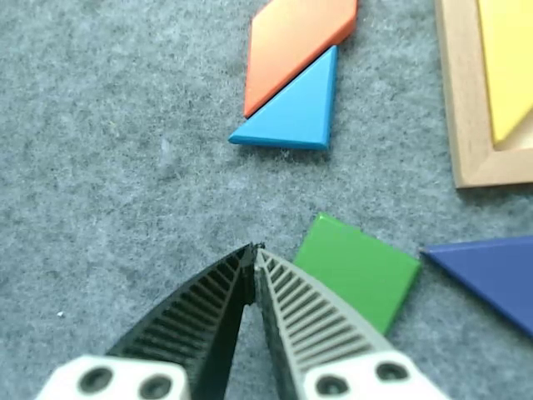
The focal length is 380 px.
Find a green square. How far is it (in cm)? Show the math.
Location: (359, 272)
Opposite edges: (300, 244), (404, 298)
Size in pixels = √((404 - 300)² + (298 - 244)²) = 117 px
Actual size ≈ 3.6 cm
Depth = focal length · actual size / size in pixels = 380 · 3.6 / 117 = 11.7 cm
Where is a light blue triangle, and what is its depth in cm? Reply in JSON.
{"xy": [291, 117], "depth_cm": 12.5}
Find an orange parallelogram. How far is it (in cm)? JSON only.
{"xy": [299, 37], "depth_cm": 12.6}
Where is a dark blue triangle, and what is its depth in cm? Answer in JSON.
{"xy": [491, 266], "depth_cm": 11.2}
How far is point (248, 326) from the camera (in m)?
0.133
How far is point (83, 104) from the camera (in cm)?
14.8
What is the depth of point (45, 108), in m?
0.152
